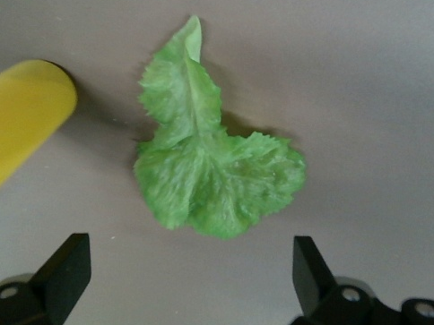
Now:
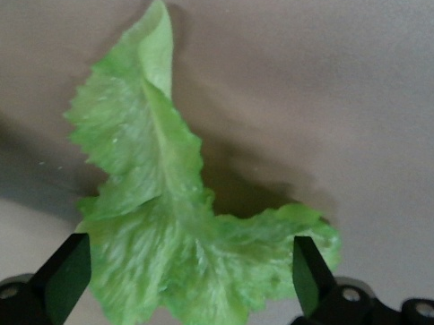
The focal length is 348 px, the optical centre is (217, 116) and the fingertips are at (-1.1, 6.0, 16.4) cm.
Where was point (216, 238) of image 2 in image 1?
[227, 162]
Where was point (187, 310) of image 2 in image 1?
[208, 218]
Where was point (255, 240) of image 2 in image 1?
[251, 165]
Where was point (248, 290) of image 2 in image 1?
[247, 206]
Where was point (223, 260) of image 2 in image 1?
[231, 181]
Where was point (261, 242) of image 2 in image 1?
[255, 166]
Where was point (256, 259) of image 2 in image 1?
[252, 177]
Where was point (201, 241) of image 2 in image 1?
[216, 168]
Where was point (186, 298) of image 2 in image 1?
[206, 211]
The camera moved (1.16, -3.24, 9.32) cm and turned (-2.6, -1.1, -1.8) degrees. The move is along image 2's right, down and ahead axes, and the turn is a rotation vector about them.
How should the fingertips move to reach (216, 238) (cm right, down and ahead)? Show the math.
Match in image 1: (227, 162)
Lens distortion: small
Corrected for the turn = (227, 162) rotated by (2.6, 1.1, 1.8) degrees = (232, 146)
Shift in y = 146 - 238 = -92 px
Pixels from centre = 146 - 116 = 30 px
Depth = (focal length * move down - pixels from centre * move ahead) / shift = (348 * (-3.24) - 30 * 9.32) / (-92) = (-1127.52 - 279.6) / (-92) = -1407.12 / (-92) = 15.3 cm
Right of the camera = (x - centre x) * depth / focal length = (216 - 217) * 15.3 / 348 = 0.0 cm
Down from the camera = (y - centre y) * depth / focal length = (238 - 116) * 15.3 / 348 = 5.4 cm
Offset = (right, down, depth) - fingertips = (0.0, 5.4, 15.3) - (-1.1, 6.0, 16.4) = (1.1, -0.6, -1.1) cm
If I closed now, would that point be between the fingertips? yes
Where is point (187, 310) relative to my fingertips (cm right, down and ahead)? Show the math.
Match in image 1: (208, 218)
Lens distortion: small
Corrected for the turn = (208, 218) rotated by (2.6, 1.1, 1.8) degrees = (212, 201)
Shift in y = 201 - 310 = -109 px
Pixels from centre = 201 - 116 = 85 px
Depth = (focal length * move down - pixels from centre * move ahead) / shift = (348 * (-3.24) - 85 * 9.32) / (-109) = (-1127.52 - 792.2) / (-109) = -1919.72 / (-109) = 17.6 cm
Right of the camera = (x - centre x) * depth / focal length = (187 - 217) * 17.6 / 348 = -1.5 cm
Down from the camera = (y - centre y) * depth / focal length = (310 - 116) * 17.6 / 348 = 9.8 cm
Offset = (right, down, depth) - fingertips = (-1.5, 9.8, 17.6) - (-1.1, 6.0, 16.4) = (-0.4, 3.8, 1.2) cm
If I closed now, would that point be between the fingertips? no
